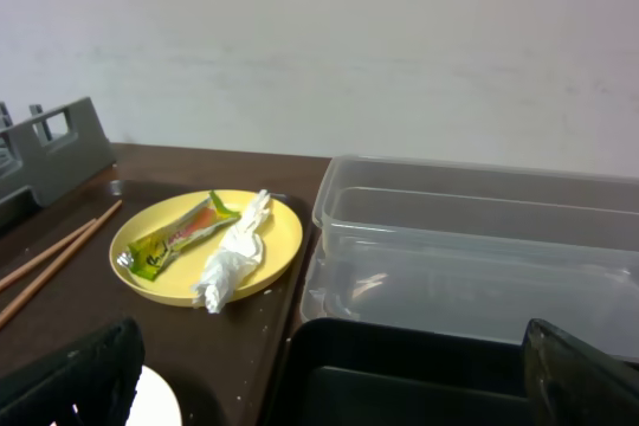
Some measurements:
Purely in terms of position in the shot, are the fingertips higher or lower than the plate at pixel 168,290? lower
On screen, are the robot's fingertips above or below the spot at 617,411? above
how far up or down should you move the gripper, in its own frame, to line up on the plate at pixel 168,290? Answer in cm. 13.4 centimeters down
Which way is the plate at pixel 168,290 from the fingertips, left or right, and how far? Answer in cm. 14.2 centimeters to the left
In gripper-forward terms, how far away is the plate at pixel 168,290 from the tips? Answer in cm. 20.7 centimeters
